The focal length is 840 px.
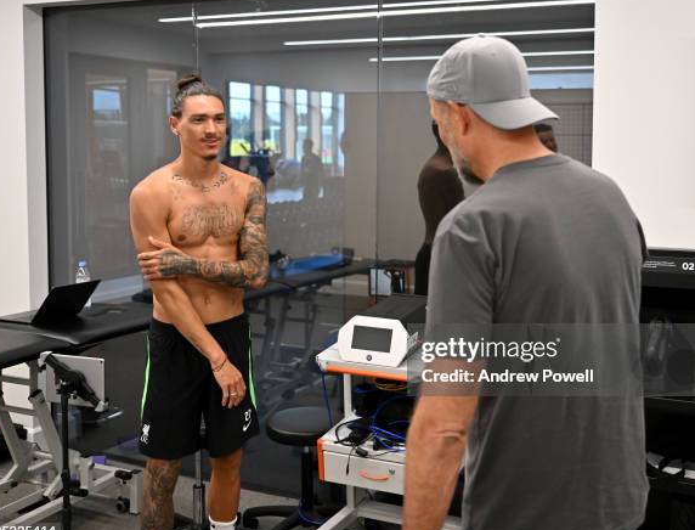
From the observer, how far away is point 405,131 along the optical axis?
344 centimetres

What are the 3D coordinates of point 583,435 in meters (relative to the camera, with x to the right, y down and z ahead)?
(0.37, 0.27, 1.33)

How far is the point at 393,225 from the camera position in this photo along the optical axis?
11.5ft

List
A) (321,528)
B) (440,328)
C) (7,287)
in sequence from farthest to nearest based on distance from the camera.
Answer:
1. (7,287)
2. (321,528)
3. (440,328)

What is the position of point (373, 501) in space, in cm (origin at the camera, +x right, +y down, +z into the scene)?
(10, 92, 330)

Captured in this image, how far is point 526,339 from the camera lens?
132 centimetres

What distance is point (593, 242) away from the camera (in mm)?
1294

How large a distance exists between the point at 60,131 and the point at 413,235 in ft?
6.54

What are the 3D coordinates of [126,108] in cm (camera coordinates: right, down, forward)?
(-106, -75, 405)

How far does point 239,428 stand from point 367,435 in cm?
47

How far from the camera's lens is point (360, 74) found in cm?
351

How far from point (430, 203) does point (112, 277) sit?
5.60ft

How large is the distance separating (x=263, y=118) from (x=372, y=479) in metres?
1.70

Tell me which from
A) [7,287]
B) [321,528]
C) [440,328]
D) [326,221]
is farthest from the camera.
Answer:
[7,287]

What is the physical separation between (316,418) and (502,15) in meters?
1.70

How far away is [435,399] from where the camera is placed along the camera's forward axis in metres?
1.32

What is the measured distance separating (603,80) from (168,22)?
2.05 meters

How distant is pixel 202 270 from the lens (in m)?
2.69

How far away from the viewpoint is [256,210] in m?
2.87

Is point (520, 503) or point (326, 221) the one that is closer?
point (520, 503)

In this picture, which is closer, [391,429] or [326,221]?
[391,429]

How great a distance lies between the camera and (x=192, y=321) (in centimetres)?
267

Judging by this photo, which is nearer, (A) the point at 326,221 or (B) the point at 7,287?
(A) the point at 326,221
